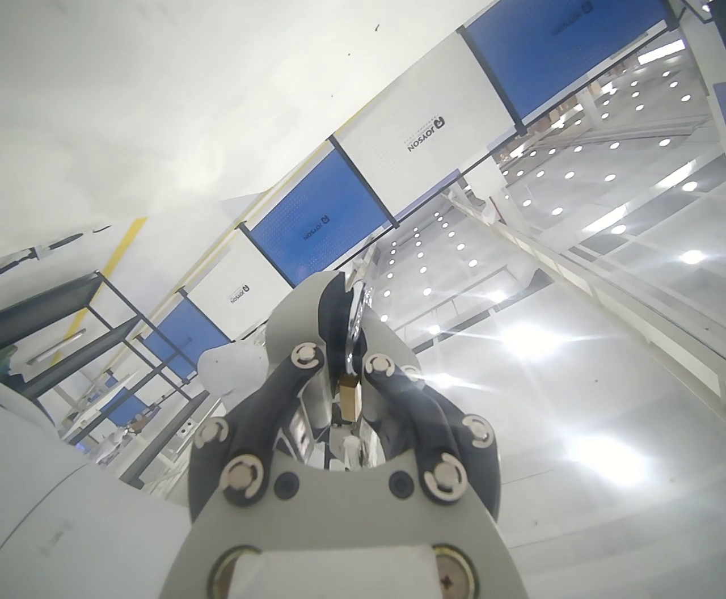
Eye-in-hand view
**Depth estimate for the spot at pixel <597, 523>, please.**
~4.16 metres

**What's the distance from my viewpoint to the spot at pixel <525, 38>?**
~2.03 metres

**I want to know how far the spot at pixel <556, 281> is from the camera.**
~5.82 metres

**Of the spot at pixel <468, 252> and the spot at pixel <273, 289>, is the latter farther from the camera? Reply YES or NO.**
NO

**Please compute the straight-line distance between the spot at pixel <604, 477> and the spot at pixel <153, 93>.**
~7.04 metres

**Relative to the camera, is the spot at pixel <153, 93> farther off than the spot at pixel <604, 477>? Reply YES or NO.**
NO

